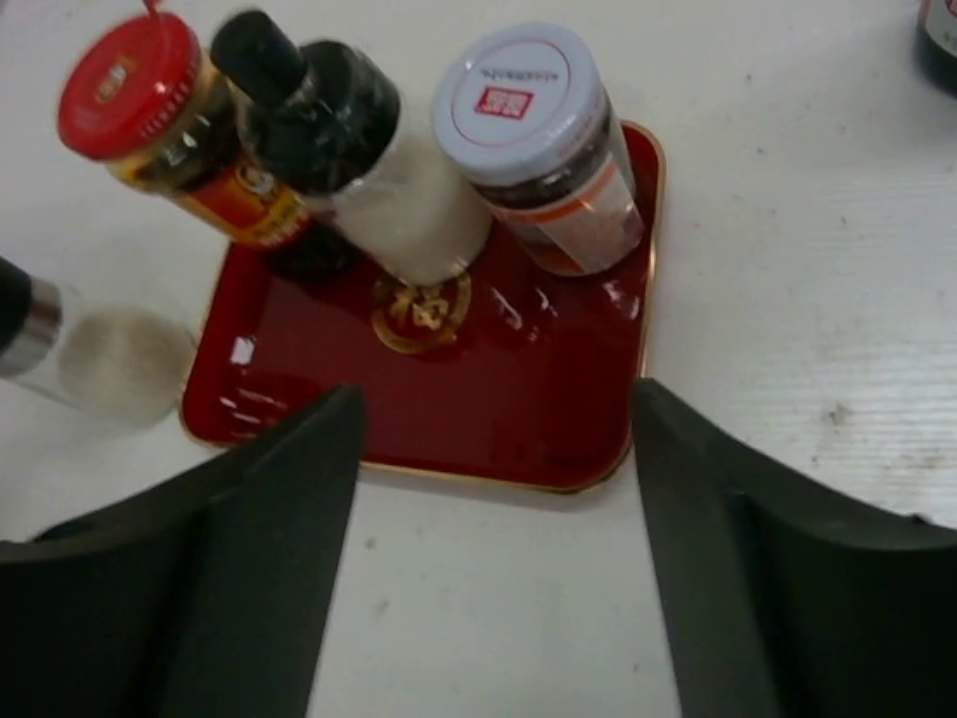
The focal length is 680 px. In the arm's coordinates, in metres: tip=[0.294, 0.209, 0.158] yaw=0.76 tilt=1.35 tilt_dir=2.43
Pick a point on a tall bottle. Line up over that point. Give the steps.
Tall bottle: pixel (326, 121)
Where the gripper would land: (644, 501)
Error right in the picture ~ -0.076 m
Error up in the picture ~ 0.118 m
Picture right, in the arm's axes = (cos(yaw), sin(yaw)) = (cos(0.76), sin(0.76)) = (0.725, 0.689)
Picture up, in the arm's axes = (-sin(yaw), cos(yaw)) = (-0.689, 0.725)
Move = error right * picture right + error up * picture up = -0.076 * (0.725, 0.689) + 0.118 * (-0.689, 0.725) = (-0.136, 0.033) m
Target = tip + move = (0.294, 0.209) + (-0.136, 0.033) = (0.158, 0.242) m
Distance to move = sqrt((-0.136)**2 + 0.033**2) = 0.140 m
Lined up already (within 0.02 m)? 0.140 >= 0.02, so no
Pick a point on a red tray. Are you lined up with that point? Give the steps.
Red tray: pixel (494, 372)
Where the gripper would land: (644, 501)
Error right in the picture ~ -0.062 m
Error up in the picture ~ 0.061 m
Picture right, in the arm's axes = (cos(yaw), sin(yaw)) = (cos(0.76), sin(0.76)) = (0.725, 0.689)
Picture up, in the arm's axes = (-sin(yaw), cos(yaw)) = (-0.689, 0.725)
Move = error right * picture right + error up * picture up = -0.062 * (0.725, 0.689) + 0.061 * (-0.689, 0.725) = (-0.087, 0.002) m
Target = tip + move = (0.294, 0.209) + (-0.087, 0.002) = (0.207, 0.211) m
Distance to move = sqrt((-0.087)**2 + 0.002**2) = 0.087 m
Lined up (within 0.02 m)? 0.087 >= 0.02, so no
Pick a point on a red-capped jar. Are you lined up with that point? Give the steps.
Red-capped jar: pixel (147, 108)
Where the gripper would land: (644, 501)
Error right in the picture ~ -0.136 m
Error up in the picture ~ 0.125 m
Picture right, in the arm's axes = (cos(yaw), sin(yaw)) = (cos(0.76), sin(0.76)) = (0.725, 0.689)
Picture up, in the arm's axes = (-sin(yaw), cos(yaw)) = (-0.689, 0.725)
Move = error right * picture right + error up * picture up = -0.136 * (0.725, 0.689) + 0.125 * (-0.689, 0.725) = (-0.185, -0.003) m
Target = tip + move = (0.294, 0.209) + (-0.185, -0.003) = (0.109, 0.206) m
Distance to move = sqrt((-0.185)**2 + (-0.003)**2) = 0.185 m
Lined up (within 0.02 m)? 0.185 >= 0.02, so no
